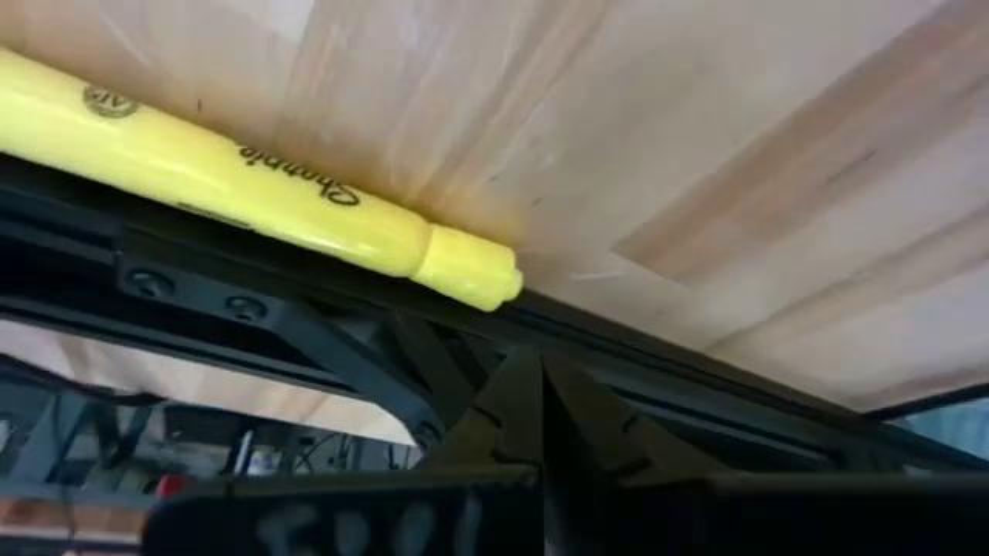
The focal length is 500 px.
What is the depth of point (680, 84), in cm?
9.4
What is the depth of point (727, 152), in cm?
10.7
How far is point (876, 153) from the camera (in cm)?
10.6
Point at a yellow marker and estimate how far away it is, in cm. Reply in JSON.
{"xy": [78, 128], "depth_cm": 9.0}
